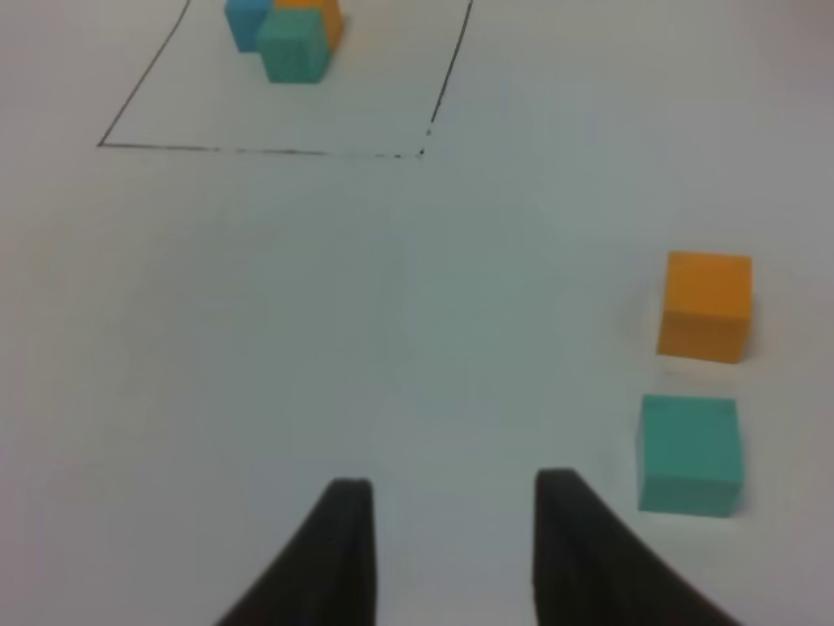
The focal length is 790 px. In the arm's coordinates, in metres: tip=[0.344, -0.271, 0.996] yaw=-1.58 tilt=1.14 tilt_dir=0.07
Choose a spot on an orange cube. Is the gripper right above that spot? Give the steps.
Orange cube: at (705, 304)
Spot straight below the gripper: below the picture
Offset right in the picture ≈ 0.117 m
Offset up in the picture ≈ 0.204 m
Picture right, in the arm's axes = (cos(yaw), sin(yaw)) = (cos(-1.58), sin(-1.58)) = (-0.009, -1.000)
Picture up, in the arm's axes = (-sin(yaw), cos(yaw)) = (1.000, -0.009)
Move = offset right × picture right + offset up × picture up = 0.117 × (-0.009, -1.000) + 0.204 × (1.000, -0.009) = (0.203, -0.119) m
New position = tip + move = (0.344, -0.271) + (0.203, -0.119) = (0.547, -0.390) m
Distance to move = √(0.203² + (-0.119)²) = 0.235 m
Lined up (within 0.02 m)? 0.235 ≥ 0.02, so no
